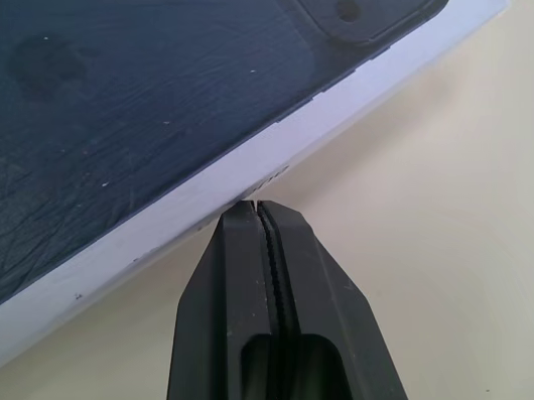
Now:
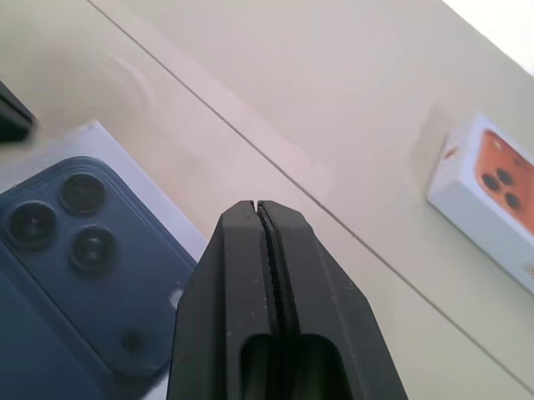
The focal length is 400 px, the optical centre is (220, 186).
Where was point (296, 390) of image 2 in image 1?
on the gripper
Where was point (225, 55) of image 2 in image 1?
out of view
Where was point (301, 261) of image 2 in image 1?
on the gripper
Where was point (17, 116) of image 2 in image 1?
out of view
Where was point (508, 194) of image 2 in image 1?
out of view
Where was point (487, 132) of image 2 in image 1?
out of view
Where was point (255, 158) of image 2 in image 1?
out of view
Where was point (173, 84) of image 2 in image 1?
out of view
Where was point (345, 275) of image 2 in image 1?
on the gripper
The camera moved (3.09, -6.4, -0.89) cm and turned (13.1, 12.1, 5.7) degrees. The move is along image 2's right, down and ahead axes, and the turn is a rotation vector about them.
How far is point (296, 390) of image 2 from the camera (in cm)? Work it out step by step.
Match in image 1: it moves with the camera, so can't triangulate
Depth by eye ≈ 6.2 cm
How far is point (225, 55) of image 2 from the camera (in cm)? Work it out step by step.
Match in image 1: out of view, so can't triangulate
Depth by eye ≈ 27.1 cm
